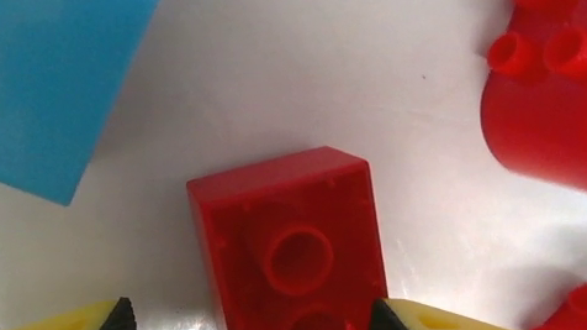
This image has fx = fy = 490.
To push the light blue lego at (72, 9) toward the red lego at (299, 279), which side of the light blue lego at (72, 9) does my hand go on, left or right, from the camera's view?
Left.
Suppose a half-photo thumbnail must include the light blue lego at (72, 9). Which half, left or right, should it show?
Left.
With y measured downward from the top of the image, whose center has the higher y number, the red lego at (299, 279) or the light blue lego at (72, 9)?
The red lego.
